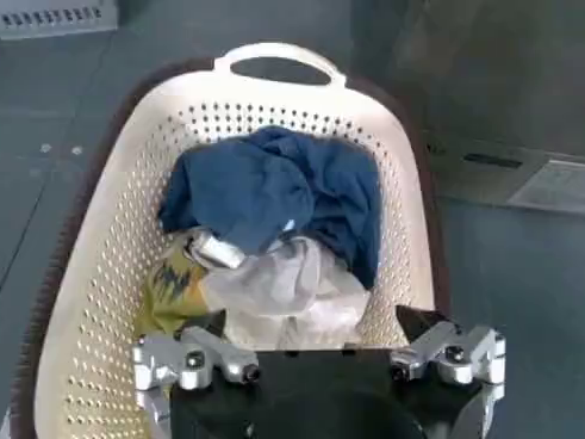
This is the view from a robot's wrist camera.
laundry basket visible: Yes
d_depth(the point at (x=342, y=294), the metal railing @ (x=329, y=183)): Not found
